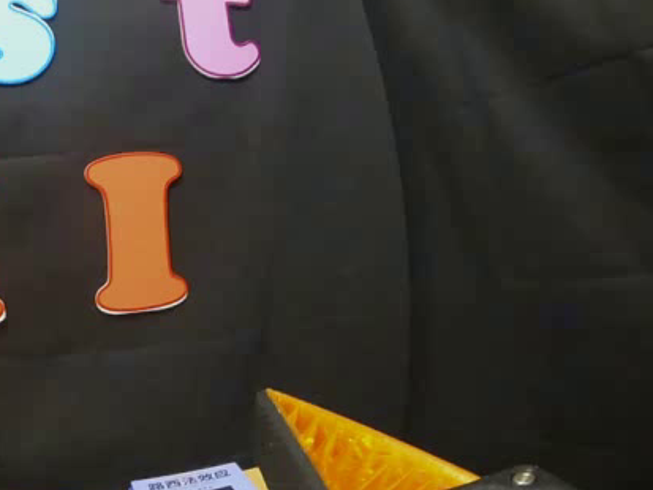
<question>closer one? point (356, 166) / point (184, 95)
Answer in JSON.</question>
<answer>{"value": "point (184, 95)"}</answer>
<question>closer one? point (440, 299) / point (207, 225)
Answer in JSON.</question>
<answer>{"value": "point (207, 225)"}</answer>
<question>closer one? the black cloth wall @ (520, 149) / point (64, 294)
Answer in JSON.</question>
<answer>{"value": "point (64, 294)"}</answer>
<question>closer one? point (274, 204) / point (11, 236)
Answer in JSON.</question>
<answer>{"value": "point (11, 236)"}</answer>
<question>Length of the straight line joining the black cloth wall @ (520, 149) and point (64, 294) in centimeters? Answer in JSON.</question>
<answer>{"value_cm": 85.8}</answer>
